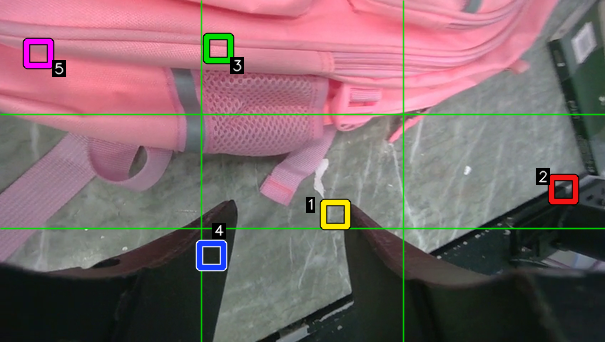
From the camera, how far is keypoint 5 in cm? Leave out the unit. 11.4
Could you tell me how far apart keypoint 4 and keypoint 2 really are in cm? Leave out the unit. 49.1
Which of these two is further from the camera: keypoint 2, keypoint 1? keypoint 2
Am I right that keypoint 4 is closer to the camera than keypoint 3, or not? yep
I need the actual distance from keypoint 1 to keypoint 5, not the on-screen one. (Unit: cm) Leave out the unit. 21.6
